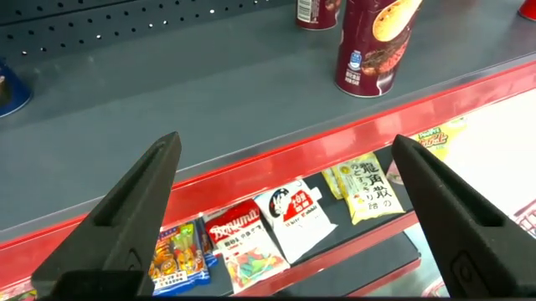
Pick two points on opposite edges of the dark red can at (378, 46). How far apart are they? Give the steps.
Real span ≈ 6.0 cm
Endpoints: (342, 40), (405, 51)
Span in pixels = √((405 − 342)² + (51 − 40)²) = 64 px
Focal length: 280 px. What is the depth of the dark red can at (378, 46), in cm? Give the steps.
Depth = focal length × real span / span in pixels = 280 × 6.0 / 64 = 26.2 cm
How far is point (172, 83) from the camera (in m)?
0.341
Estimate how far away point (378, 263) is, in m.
0.950
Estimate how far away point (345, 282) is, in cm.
92.4
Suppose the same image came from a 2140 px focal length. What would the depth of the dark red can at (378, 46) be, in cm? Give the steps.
Depth = focal length × real span / span in pixels = 2140 × 6.0 / 64 = 200.6 cm
